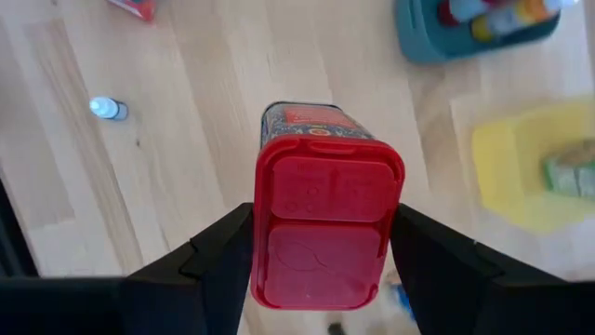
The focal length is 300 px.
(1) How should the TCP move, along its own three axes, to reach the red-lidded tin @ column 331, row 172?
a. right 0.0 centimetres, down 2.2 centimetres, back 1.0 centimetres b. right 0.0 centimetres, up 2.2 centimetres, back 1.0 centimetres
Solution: b
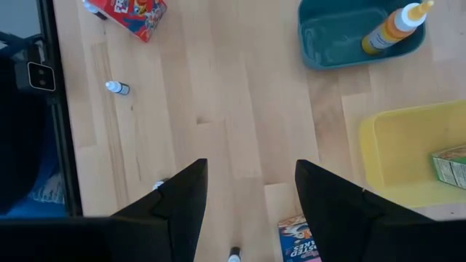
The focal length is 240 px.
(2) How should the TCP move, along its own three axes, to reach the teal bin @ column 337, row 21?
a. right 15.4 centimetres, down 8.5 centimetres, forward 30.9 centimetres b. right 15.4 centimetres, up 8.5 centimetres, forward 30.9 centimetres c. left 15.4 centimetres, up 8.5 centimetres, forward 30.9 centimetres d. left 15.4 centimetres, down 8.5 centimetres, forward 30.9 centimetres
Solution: b
